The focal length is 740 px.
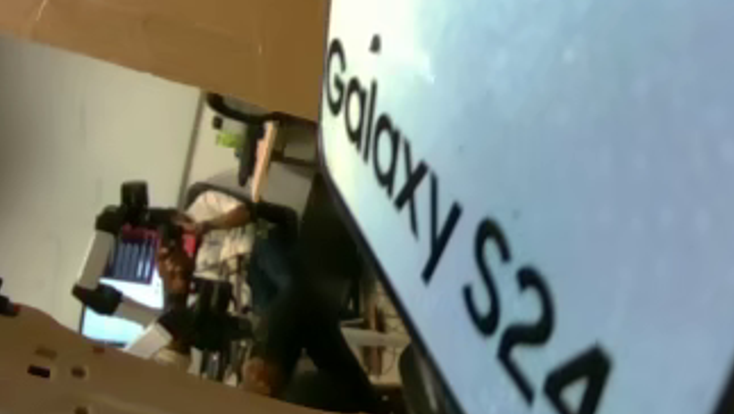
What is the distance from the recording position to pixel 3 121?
383.7cm

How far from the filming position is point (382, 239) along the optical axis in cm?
7.5

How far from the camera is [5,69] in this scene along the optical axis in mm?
3815

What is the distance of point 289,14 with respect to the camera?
2.799 ft

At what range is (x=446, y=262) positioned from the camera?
60 mm

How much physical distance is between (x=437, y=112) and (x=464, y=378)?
0.022 m

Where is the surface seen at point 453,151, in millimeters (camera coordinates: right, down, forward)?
(7, -4, 60)

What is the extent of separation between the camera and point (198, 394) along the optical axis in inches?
14.05

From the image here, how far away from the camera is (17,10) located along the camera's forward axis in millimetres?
821

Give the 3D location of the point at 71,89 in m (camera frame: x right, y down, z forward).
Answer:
(-1.402, -0.558, 3.852)

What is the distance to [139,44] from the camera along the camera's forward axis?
84.3 cm

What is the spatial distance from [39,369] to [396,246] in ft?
0.963

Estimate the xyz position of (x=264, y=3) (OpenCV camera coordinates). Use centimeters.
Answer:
(-10.8, -22.2, 84.8)

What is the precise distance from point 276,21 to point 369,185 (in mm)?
807

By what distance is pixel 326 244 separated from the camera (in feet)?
11.479
